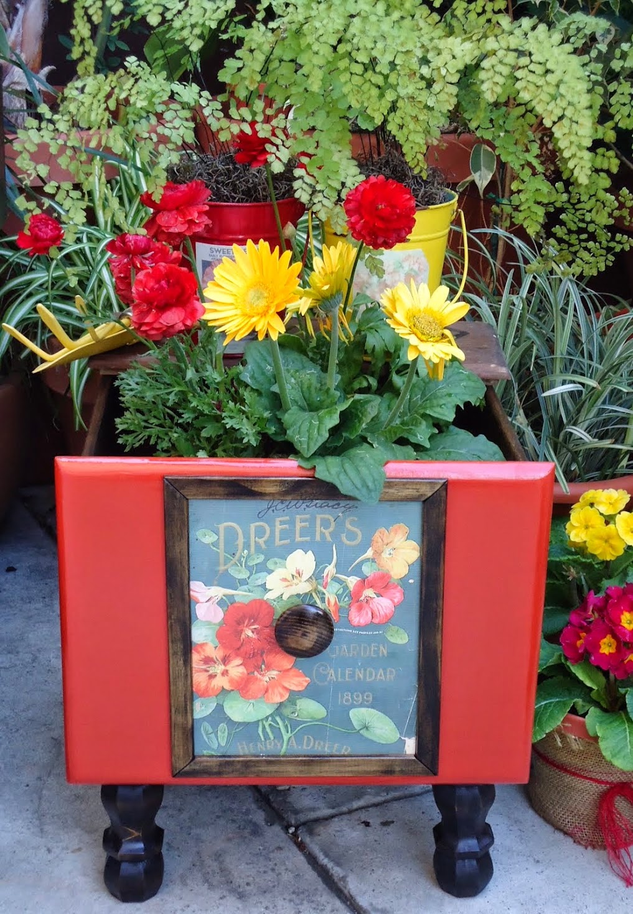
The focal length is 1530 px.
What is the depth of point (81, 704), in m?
1.327
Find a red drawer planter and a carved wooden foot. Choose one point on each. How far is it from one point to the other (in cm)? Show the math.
Red drawer planter: pixel (286, 666), depth ~ 132.9 cm
Carved wooden foot: pixel (132, 841), depth ~ 139.2 cm
Offset across the image ~ 21.9 cm
Depth offset = 139.2 - 132.9 = 6.3 cm
Straight-line distance = sqrt(offset across the image**2 + depth offset**2) = sqrt(21.9**2 + 6.3**2) = 22.8 cm
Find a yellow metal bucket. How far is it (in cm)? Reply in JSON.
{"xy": [411, 251], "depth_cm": 148.2}
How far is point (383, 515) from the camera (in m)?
1.291
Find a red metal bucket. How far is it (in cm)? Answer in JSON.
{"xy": [241, 229], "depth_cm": 146.4}
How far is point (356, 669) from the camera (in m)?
1.336
